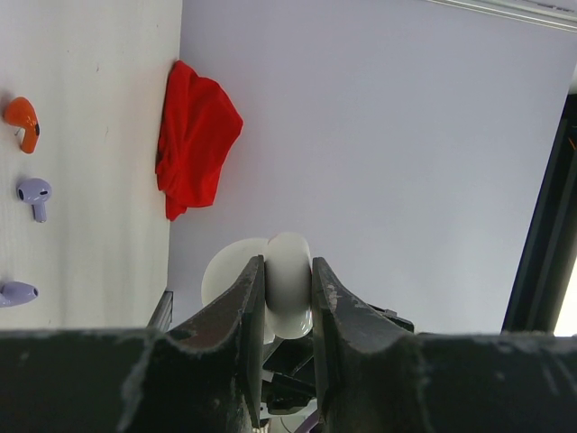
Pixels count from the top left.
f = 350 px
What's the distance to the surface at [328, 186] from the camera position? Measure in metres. 0.817 metres
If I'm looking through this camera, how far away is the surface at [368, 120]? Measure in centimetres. 79.5 centimetres
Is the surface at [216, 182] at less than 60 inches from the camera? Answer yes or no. yes
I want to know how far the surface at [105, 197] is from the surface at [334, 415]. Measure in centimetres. 33.8 centimetres
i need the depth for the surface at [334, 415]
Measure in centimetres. 6.8 centimetres
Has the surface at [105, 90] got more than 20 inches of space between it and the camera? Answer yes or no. no
